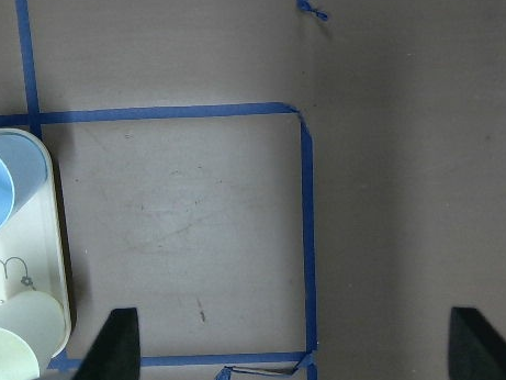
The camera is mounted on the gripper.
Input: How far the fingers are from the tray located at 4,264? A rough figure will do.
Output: 407 mm
